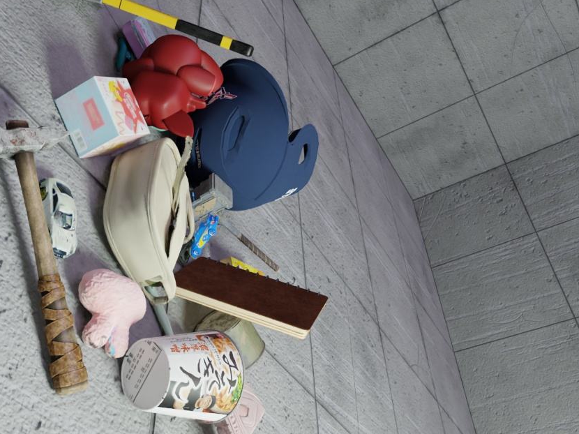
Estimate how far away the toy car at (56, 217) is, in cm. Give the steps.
Endpoints: (53, 177), (69, 256)
True size ~ 10.0 cm
Size in pixels = sqrt((69 - 53)**2 + (256 - 177)**2) = 81 px
Focal length ~ 640 px
Distance = focal length * true size / size in pixels = 640 * 10.0 / 81 = 79.0 cm
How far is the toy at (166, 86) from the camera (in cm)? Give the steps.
Endpoints: (133, 59), (193, 135)
True size ~ 15.7 cm
Size in pixels = sqrt((193 - 133)**2 + (135 - 59)**2) = 97 px
Distance = focal length * true size / size in pixels = 640 * 15.7 / 97 = 103.6 cm
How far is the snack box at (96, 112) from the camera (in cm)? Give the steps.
Endpoints: (65, 128), (134, 96)
True size ~ 11.1 cm
Size in pixels = sqrt((134 - 65)**2 + (128 - 96)**2) = 76 px
Distance = focal length * true size / size in pixels = 640 * 11.1 / 76 = 93.5 cm
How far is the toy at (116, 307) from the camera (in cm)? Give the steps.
Endpoints: (112, 271), (112, 357)
True size ~ 10.8 cm
Size in pixels = 357 - 271 = 86 px
Distance = focal length * true size / size in pixels = 640 * 10.8 / 86 = 80.4 cm
